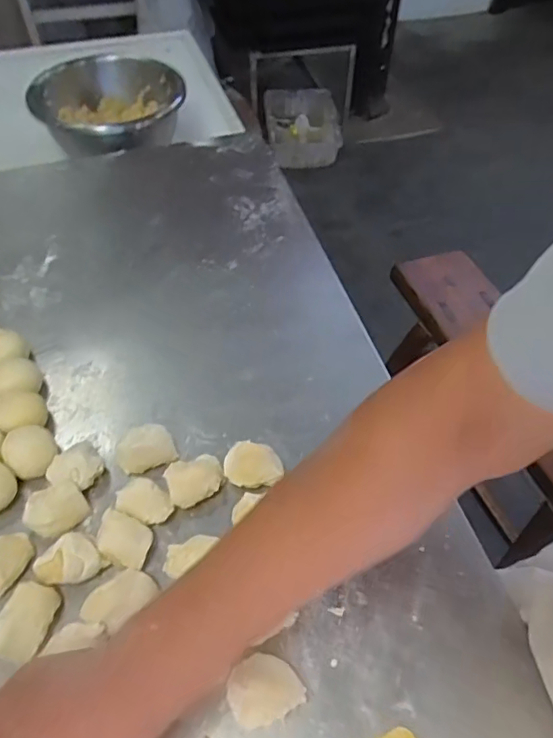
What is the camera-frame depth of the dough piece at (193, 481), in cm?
48.6
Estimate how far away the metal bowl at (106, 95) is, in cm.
90.5
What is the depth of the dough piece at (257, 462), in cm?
49.4
